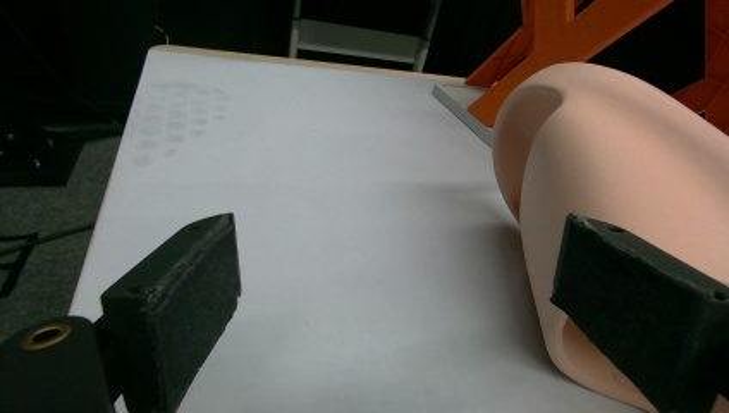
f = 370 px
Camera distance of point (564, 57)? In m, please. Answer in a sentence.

From the lens, point (564, 57) is about 0.269 metres away.

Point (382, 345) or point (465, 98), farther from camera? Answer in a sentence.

Between point (382, 345) and point (465, 98), the more distant from the lens is point (465, 98).

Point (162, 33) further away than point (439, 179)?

Yes

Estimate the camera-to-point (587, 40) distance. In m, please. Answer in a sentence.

Relative to the camera, point (587, 40) sits at a depth of 0.255 metres.

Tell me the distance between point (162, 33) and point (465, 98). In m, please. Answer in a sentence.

A string stretched from point (162, 33) to point (465, 98) would measure 1.626 metres.

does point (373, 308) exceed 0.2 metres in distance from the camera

No

